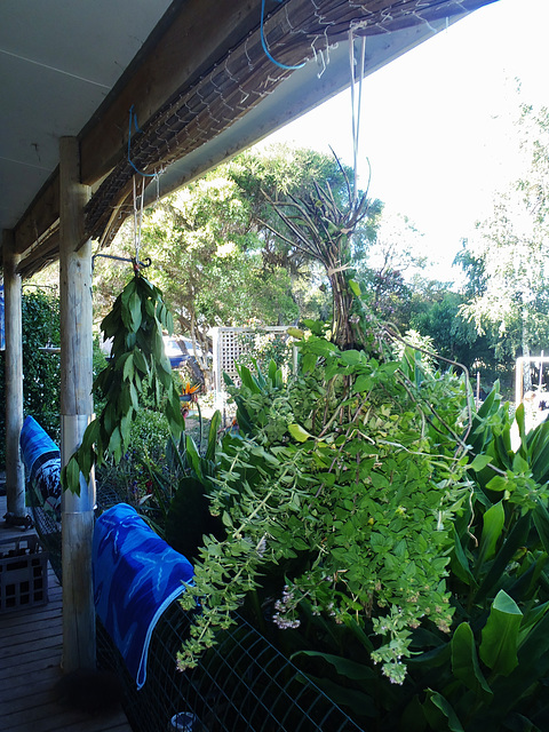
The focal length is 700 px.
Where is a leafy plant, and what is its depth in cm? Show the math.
Position in the image: (333, 501)
Edges: (295, 625), (378, 360)
Apparent span = sqrt((378 - 295)^2 + (625 - 360)^2) = 278 px
True span ≈ 50.3 cm
Distance = focal length * true span / apparent span = 700 * 50.3 / 278 = 126.7 cm
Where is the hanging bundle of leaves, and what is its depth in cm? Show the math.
Position in the image: (128, 379)
Edges: (78, 493), (156, 287)
Apparent span = sqrt((156 - 78)^2 + (493 - 287)^2) = 220 px
True span ≈ 65.4 cm
Distance = focal length * true span / apparent span = 700 * 65.4 / 220 = 208.1 cm
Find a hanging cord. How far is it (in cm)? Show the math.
Position in the image: (353, 100)
Edges: (351, 26), (353, 200)
Apparent span = sqrt((353 - 351)^2 + (200 - 26)^2) = 174 px
True span ≈ 30.0 cm
Distance = focal length * true span / apparent span = 700 * 30.0 / 174 = 120.7 cm
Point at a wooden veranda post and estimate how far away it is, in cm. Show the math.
Position in the image: (73, 407)
Edges: (73, 137), (78, 668)
Apparent span = sqrt((78 - 73)^2 + (668 - 137)^2) = 531 px
True span ≈ 188.0 cm
Distance = focal length * true span / apparent span = 700 * 188.0 / 531 = 247.8 cm
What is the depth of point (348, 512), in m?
1.25
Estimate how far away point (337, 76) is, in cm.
189.8
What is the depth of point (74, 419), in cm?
247.5
